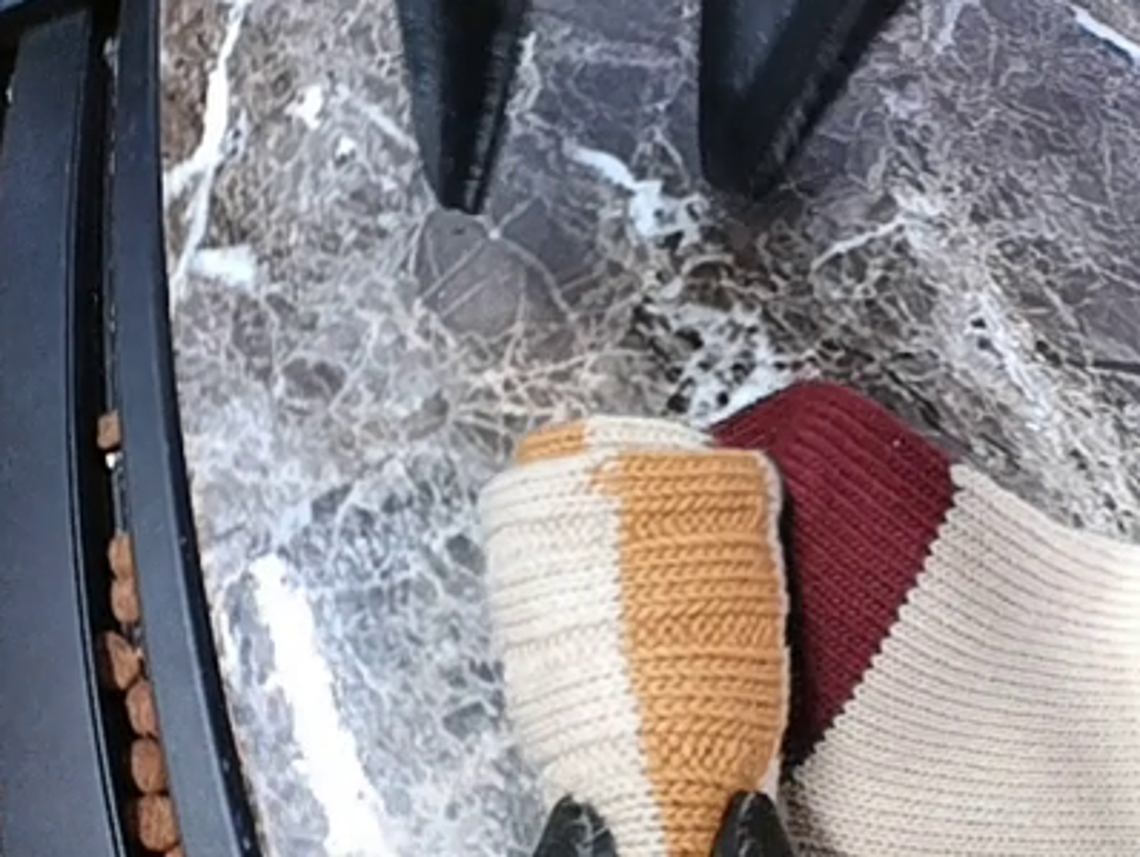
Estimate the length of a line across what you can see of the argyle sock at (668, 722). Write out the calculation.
Actual size ≈ 2.6 cm
Endpoints: (519, 728), (786, 718)
Size in the image = √((786 − 519)² + (728 − 718)²) = 267 px
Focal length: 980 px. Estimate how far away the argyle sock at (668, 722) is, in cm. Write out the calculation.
Depth = focal length × actual size ÷ size in the image = 980 × 2.6 ÷ 267 = 9.5 cm
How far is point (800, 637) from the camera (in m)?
0.107
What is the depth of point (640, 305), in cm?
15.3
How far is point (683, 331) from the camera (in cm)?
15.0
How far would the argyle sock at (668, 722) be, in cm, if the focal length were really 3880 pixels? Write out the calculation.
Depth = focal length × actual size ÷ size in the image = 3880 × 2.6 ÷ 267 = 37.8 cm
